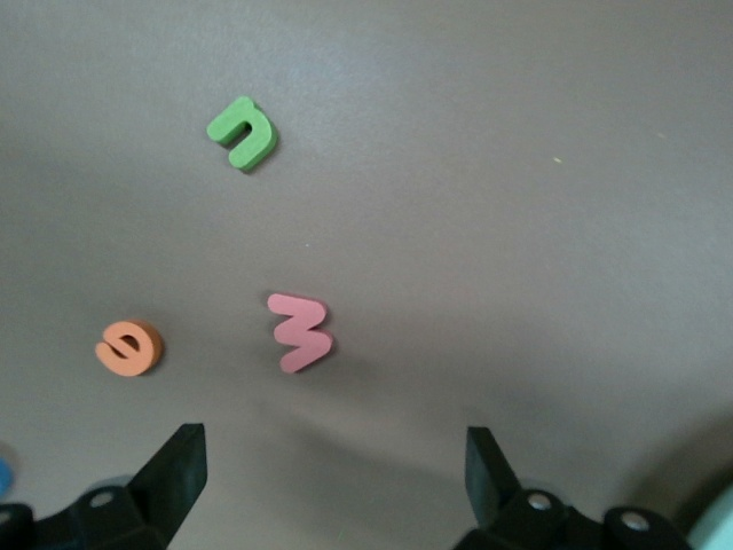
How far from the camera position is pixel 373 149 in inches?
7.58

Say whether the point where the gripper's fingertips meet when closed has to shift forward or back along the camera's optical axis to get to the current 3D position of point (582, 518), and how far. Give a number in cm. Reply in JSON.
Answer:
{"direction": "back", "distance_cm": 5.7}

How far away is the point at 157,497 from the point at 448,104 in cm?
17.5

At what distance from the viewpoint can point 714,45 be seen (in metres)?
0.18

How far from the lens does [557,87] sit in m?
0.19

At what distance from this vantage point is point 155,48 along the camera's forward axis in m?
0.19

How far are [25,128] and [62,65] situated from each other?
1.31 inches

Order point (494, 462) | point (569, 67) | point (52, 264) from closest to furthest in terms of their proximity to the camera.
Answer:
1. point (494, 462)
2. point (569, 67)
3. point (52, 264)

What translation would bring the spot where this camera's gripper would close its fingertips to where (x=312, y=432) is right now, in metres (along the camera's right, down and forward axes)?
(-0.016, 0.014, 0.045)

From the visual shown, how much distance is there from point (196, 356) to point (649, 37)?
242mm

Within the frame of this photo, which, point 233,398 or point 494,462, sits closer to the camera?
point 494,462

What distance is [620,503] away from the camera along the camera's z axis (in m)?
0.20

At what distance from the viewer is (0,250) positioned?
206 millimetres

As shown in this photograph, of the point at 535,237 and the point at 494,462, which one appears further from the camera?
the point at 535,237

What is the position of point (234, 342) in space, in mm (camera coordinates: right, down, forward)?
(-63, 30, 206)

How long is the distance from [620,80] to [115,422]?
27.7 centimetres

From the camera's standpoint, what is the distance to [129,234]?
20.2 centimetres

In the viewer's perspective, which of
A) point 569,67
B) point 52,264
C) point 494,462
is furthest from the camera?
point 52,264

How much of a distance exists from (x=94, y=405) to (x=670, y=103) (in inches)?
11.58

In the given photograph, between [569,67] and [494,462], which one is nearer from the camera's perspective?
[494,462]

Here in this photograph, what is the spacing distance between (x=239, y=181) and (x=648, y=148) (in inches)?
6.98

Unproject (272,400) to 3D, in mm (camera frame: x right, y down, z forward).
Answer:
(-46, 58, 208)

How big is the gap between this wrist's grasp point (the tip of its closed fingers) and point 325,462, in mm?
55

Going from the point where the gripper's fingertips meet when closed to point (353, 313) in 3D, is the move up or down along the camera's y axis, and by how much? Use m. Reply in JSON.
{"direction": "up", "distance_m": 0.043}

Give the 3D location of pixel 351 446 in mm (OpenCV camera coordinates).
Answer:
(-9, 80, 209)

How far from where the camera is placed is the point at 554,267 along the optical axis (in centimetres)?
19.5

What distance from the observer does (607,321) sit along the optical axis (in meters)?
0.20
